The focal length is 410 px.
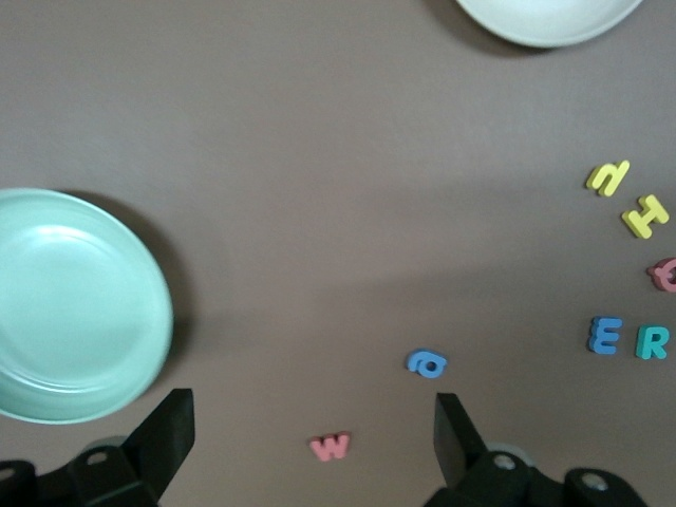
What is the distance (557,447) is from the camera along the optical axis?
41.9cm

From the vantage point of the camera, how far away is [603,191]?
1.202 ft

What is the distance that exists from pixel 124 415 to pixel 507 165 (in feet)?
1.370

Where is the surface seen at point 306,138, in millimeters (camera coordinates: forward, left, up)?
(344, 29, 100)

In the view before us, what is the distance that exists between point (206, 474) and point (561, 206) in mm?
421

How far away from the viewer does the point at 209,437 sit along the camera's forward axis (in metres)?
0.388

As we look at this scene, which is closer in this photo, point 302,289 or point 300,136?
point 300,136

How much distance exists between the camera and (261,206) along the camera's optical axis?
1.154 feet

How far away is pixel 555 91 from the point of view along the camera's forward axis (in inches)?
13.90

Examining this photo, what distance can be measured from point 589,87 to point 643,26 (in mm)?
64

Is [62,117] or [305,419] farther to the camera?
[305,419]

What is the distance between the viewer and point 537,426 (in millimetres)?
413

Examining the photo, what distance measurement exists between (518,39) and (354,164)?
16.1 cm

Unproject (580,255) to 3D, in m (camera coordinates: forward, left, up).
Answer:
(0.383, -0.225, 0.003)

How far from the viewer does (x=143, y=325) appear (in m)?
0.354

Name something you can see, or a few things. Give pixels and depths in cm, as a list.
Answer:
- green plate (74, 306): 35.1 cm

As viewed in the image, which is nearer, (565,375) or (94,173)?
(94,173)

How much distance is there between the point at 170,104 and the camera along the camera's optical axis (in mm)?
331
